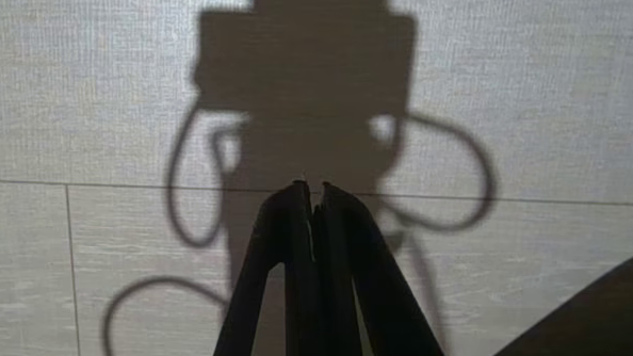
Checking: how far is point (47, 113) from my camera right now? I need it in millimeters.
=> Somewhere near 424 millimeters.
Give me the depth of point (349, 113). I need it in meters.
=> Its depth is about 0.437 meters.
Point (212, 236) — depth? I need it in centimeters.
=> Roughly 45.4 centimeters.
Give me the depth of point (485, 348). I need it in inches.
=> It's roughly 19.4 inches from the lens.
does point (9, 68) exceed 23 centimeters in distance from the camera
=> Yep
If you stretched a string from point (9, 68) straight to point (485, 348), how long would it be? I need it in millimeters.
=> Approximately 368 millimeters.
